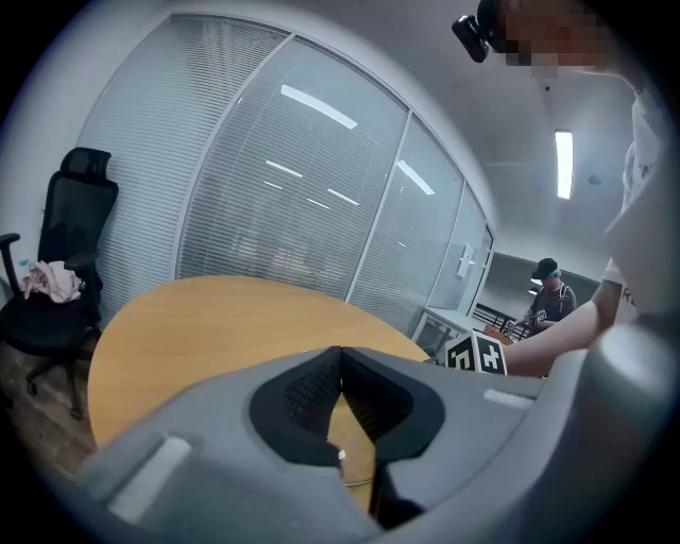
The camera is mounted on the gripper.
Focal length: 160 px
What's the depth of the spot at [486, 211] in this frame? 81.0in.
Compute the depth of the spot at [221, 181] in camera coordinates. 25.8in.
Is the spot at [440, 142] nearer to the point the photo was taken from than the spot at [386, 133]? (Y/N) N.
From the camera, how far is the spot at [256, 334]? 14.7in.
